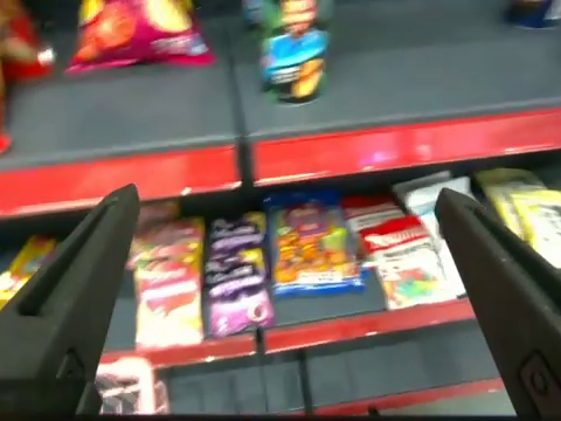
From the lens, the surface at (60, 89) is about 410 millimetres away.
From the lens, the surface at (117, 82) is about 418 millimetres away.
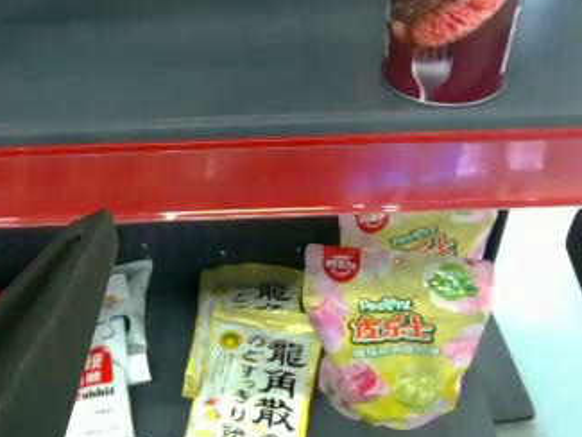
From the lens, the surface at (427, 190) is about 292 millimetres away.
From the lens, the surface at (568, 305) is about 1301 millimetres away.
